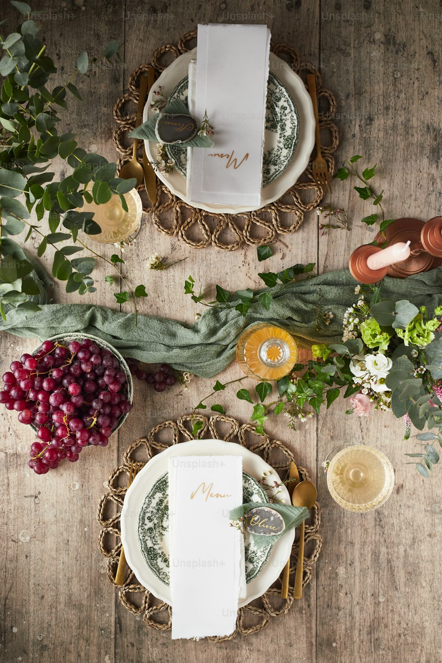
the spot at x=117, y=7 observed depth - 1.000 m.
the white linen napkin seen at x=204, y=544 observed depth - 0.959 m.
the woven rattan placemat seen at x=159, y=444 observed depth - 1.005 m.
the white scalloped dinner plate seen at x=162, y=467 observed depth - 0.979 m.
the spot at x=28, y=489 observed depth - 1.020 m.
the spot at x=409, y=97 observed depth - 1.012 m.
